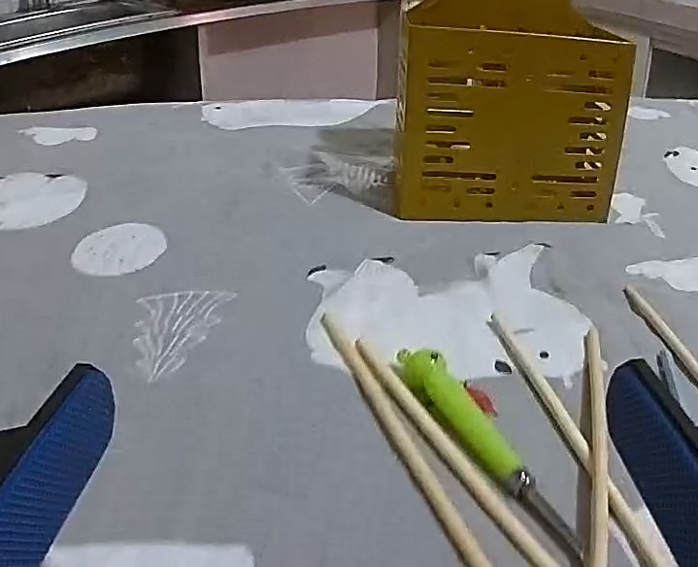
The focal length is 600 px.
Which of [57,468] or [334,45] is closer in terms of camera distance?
[57,468]

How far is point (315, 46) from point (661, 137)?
101.5 cm

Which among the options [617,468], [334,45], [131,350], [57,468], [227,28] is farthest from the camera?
[334,45]

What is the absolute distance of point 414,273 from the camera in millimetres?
345

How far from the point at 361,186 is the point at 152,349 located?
0.21 metres

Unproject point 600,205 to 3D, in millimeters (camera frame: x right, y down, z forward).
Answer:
(175, -51, 391)

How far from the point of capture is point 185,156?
0.47 m

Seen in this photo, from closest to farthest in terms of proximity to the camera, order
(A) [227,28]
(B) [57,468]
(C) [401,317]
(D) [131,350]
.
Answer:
(B) [57,468] → (D) [131,350] → (C) [401,317] → (A) [227,28]

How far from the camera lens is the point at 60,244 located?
35.5 cm

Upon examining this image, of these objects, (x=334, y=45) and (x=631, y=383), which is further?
(x=334, y=45)

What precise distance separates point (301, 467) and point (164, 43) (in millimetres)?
1157

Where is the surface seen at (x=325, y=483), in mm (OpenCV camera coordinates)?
(-9, 78, 223)

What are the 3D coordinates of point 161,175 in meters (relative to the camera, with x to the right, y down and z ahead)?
(-0.144, -0.081, 0.441)

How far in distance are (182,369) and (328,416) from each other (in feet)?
0.24

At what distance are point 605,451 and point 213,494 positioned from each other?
0.512 ft

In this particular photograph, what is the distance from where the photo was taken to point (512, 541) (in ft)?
0.65

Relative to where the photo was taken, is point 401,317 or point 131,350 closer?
point 131,350

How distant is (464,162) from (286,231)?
0.401 ft

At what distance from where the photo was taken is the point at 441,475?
0.23 m

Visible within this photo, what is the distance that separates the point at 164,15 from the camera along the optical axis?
1.07 metres

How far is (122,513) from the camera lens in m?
0.20

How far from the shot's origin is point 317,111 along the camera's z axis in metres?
0.55

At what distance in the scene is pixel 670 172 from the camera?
18.37 inches
